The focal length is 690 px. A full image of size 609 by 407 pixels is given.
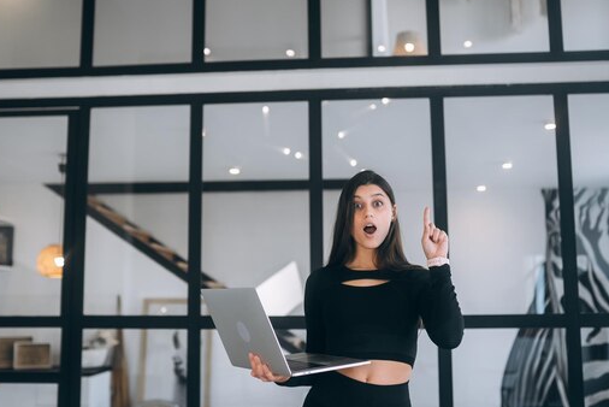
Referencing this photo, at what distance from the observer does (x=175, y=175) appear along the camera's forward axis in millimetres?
3326

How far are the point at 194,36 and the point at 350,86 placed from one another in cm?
82

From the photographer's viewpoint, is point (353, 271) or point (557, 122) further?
point (557, 122)

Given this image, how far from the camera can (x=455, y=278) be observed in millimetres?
3150

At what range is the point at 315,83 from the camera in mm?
3298

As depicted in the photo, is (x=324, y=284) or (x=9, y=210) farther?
(x=9, y=210)

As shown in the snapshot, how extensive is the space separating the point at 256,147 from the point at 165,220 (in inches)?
22.2

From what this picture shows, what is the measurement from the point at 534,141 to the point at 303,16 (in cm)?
126

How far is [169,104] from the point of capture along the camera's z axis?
3.37m

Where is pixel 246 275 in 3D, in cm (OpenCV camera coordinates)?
(-28, 34, 325)

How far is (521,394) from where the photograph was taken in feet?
10.1

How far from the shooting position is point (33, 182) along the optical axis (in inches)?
134

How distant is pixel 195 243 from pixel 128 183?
46 centimetres

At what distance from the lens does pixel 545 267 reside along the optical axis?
314 centimetres

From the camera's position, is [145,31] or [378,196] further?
[145,31]

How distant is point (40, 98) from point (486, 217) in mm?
2256

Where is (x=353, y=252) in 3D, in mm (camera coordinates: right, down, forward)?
(156, 156, 2201)

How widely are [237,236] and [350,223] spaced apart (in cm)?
120

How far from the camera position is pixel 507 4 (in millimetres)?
3314

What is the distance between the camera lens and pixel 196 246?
10.7ft

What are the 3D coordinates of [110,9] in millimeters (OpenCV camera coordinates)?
(-984, -984, 3483)
